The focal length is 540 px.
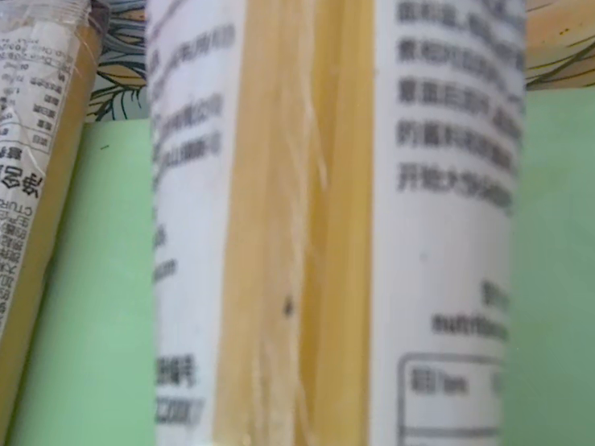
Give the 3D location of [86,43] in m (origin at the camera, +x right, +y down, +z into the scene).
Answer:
(-0.080, -0.063, 0.218)

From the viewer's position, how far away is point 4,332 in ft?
0.530

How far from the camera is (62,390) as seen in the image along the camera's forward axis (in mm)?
164

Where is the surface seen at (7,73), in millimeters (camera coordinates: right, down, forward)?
(-101, -48, 200)

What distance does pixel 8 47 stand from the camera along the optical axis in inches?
8.15

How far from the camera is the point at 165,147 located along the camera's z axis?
0.065m

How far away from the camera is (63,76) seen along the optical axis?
0.205 m

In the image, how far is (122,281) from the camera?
179mm

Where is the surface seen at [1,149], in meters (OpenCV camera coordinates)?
(-0.096, -0.021, 0.184)

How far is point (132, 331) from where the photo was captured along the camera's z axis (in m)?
0.169

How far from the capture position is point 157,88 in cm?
7.0

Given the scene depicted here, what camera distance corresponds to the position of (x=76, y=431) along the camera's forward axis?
15.6cm
